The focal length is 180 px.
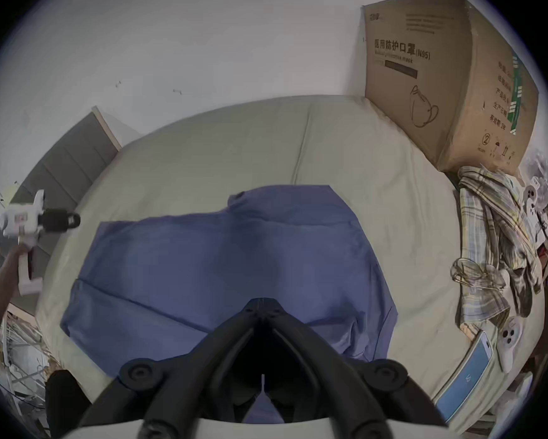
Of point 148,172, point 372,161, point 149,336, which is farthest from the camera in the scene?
point 148,172

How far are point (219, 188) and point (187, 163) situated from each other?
18.8cm

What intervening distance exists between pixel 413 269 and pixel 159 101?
1.185m

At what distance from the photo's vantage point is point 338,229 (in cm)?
26.1

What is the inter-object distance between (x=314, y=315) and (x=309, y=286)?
0.126ft

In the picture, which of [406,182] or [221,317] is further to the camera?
[406,182]

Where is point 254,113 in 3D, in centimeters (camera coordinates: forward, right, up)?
(61.9, -7.0, 41.7)

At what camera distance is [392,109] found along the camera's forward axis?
1.626 feet

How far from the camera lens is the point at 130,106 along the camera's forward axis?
0.666 meters

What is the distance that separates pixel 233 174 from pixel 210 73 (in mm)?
664

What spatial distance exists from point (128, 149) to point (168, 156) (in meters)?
0.563

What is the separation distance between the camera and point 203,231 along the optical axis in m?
0.295

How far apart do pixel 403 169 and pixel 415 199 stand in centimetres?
9.5

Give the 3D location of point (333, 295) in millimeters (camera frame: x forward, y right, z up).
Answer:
(204, 76, -95)

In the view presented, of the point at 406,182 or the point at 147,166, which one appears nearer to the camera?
the point at 406,182

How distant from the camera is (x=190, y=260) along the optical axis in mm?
259

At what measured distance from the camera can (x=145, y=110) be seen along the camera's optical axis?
713mm

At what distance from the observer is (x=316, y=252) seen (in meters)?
0.240

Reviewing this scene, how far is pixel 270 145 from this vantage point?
0.437m

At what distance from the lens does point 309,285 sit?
0.706 ft

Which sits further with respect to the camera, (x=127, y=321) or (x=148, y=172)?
(x=148, y=172)

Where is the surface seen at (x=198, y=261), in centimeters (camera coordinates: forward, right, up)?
(25.7, -11.8, -6.5)

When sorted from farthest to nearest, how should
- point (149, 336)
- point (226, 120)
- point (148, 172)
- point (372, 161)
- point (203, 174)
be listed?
1. point (226, 120)
2. point (148, 172)
3. point (203, 174)
4. point (372, 161)
5. point (149, 336)
